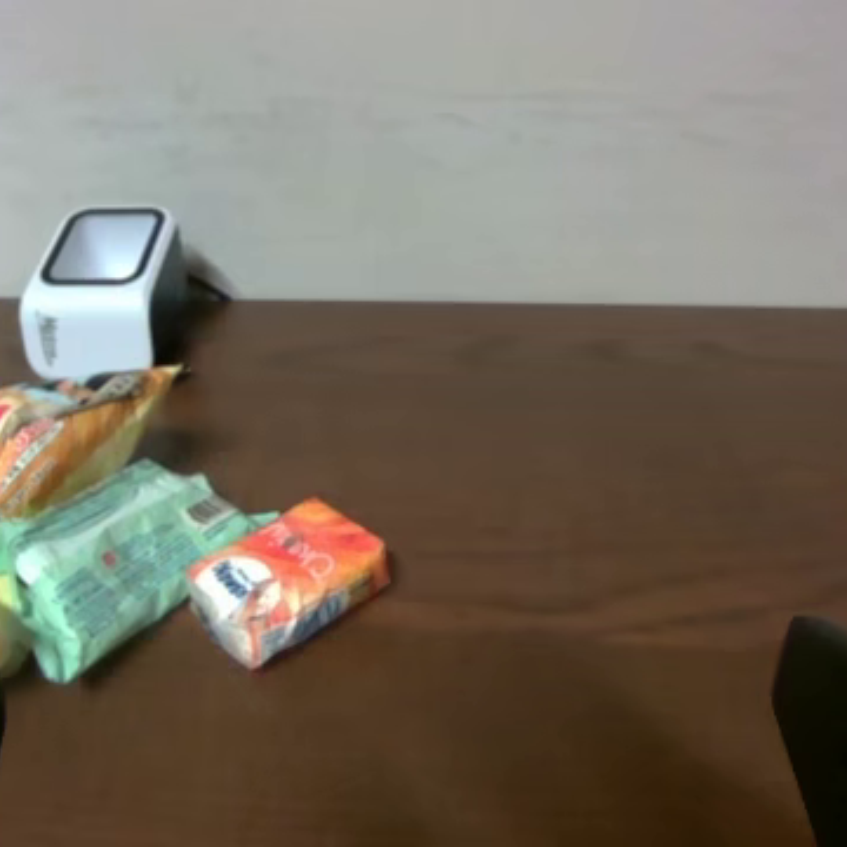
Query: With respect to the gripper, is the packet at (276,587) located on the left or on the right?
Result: left
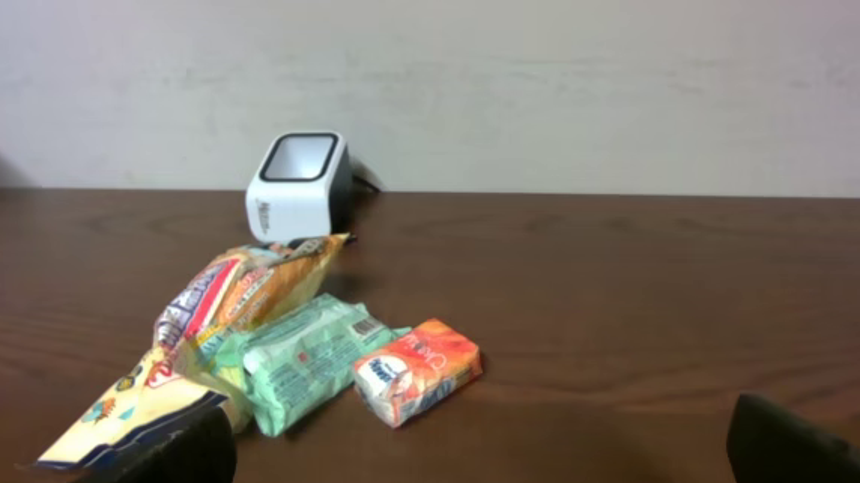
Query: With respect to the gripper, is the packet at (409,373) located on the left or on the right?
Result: left
